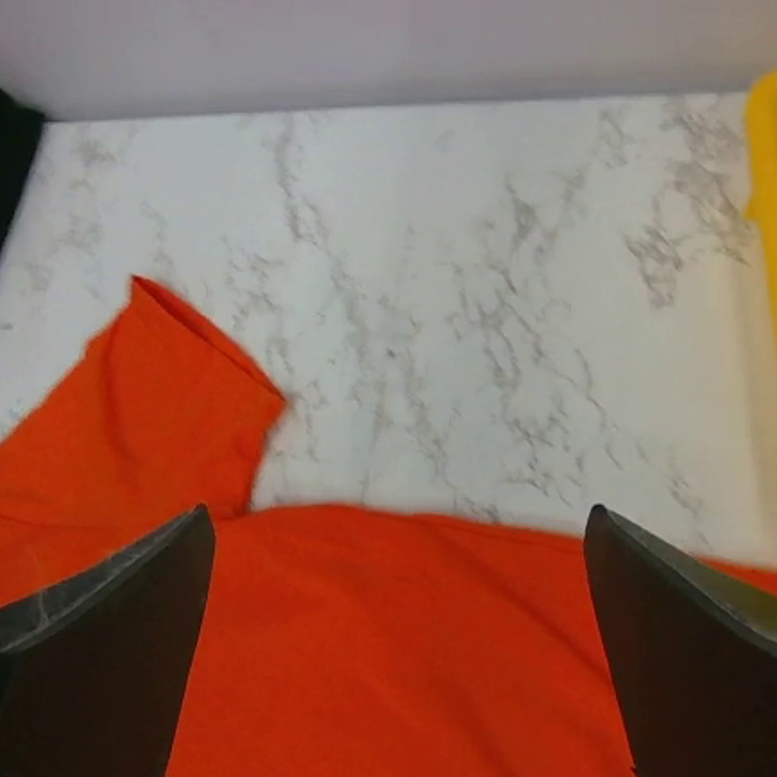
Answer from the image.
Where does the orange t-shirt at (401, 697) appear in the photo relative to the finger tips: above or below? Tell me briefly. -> In the photo, the orange t-shirt at (401, 697) is below the finger tips.
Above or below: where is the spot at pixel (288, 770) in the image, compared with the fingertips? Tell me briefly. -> The spot at pixel (288, 770) appears below the fingertips in the image.
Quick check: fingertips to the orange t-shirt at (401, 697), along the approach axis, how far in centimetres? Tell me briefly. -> Something like 4.7 cm.
